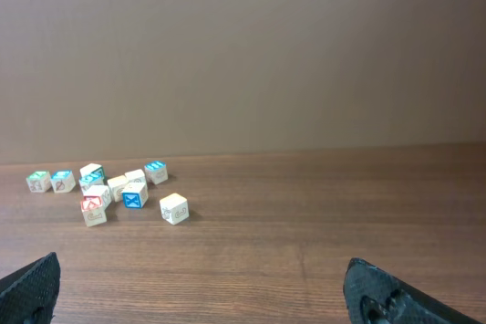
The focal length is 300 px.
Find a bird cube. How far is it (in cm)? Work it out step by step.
Location: (135, 194)
Opposite edges: (135, 182), (135, 208)
Size in pixels = 208 − 182 = 26 px
True size ≈ 4.0 cm
Depth = focal length × true size / size in pixels = 300 × 4.0 / 26 = 46.2 cm
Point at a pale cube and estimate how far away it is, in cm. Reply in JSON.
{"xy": [62, 178], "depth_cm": 52.8}
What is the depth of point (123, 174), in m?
0.59
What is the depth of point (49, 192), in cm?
54.4
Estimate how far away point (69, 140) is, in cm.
65.7
